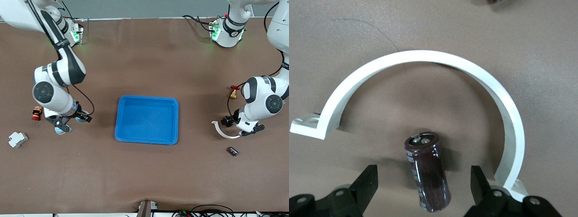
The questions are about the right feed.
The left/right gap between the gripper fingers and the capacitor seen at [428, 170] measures 0.2 in right.
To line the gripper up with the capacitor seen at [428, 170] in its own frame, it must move 0.7 in up.
